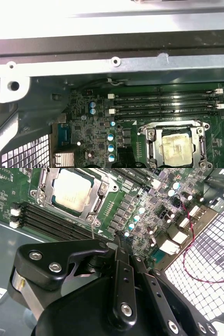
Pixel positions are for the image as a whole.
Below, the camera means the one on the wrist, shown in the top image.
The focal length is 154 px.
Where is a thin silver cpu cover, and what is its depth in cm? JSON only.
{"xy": [175, 126], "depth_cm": 21.6}
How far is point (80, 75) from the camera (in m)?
0.078
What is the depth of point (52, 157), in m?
0.185
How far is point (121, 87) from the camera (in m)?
0.214
